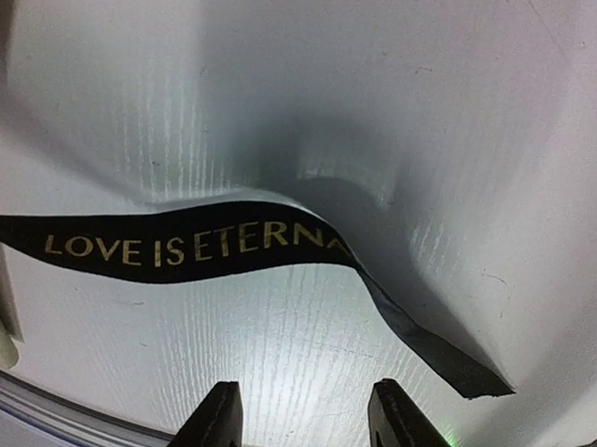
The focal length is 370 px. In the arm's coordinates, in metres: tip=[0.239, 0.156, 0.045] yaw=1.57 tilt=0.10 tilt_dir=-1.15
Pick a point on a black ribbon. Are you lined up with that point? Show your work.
Black ribbon: pixel (230, 238)
Where the gripper would land: (322, 283)
Offset right in the picture ≈ -0.028 m
Offset up in the picture ≈ 0.029 m
Picture right, in the arm's axes = (cos(yaw), sin(yaw)) = (cos(1.57), sin(1.57)) = (0.001, 1.000)
Picture up, in the arm's axes = (-sin(yaw), cos(yaw)) = (-1.000, 0.001)
Move = offset right × picture right + offset up × picture up = -0.028 × (0.001, 1.000) + 0.029 × (-1.000, 0.001) = (-0.029, -0.028) m
Target = tip + move = (0.239, 0.156) + (-0.029, -0.028) = (0.210, 0.128) m
Length of the move = √((-0.029)² + (-0.028)²) = 0.040 m
Lined up (within 0.02 m)? 0.040 ≥ 0.02, so no
